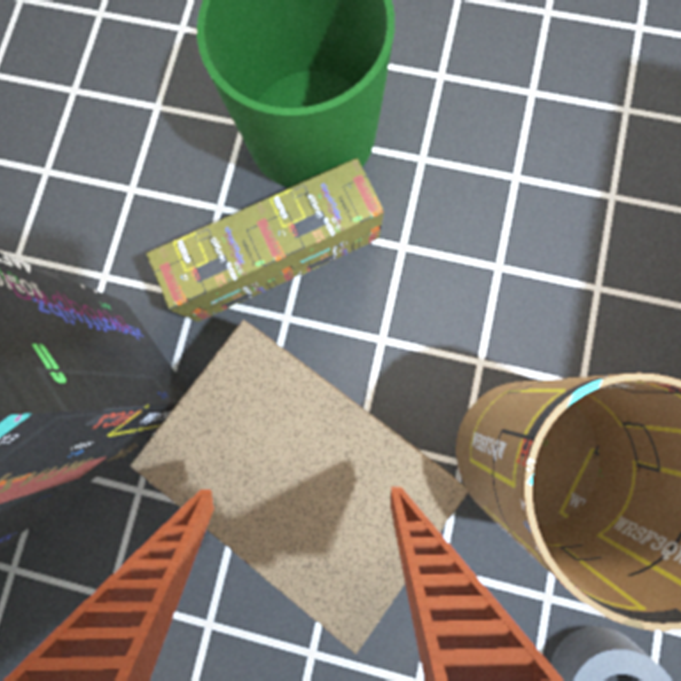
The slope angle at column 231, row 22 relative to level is 88°.
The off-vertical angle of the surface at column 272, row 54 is 3°.
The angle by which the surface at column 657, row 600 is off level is 90°.
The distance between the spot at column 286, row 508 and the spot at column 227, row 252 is 12.8 centimetres.
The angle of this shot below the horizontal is 83°.
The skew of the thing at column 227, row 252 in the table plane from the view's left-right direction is 25°.
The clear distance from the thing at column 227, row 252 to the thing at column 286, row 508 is 2.3 centimetres.
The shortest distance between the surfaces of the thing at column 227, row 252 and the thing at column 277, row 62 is 0.7 centimetres.
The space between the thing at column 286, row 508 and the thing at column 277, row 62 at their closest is 8.9 centimetres.
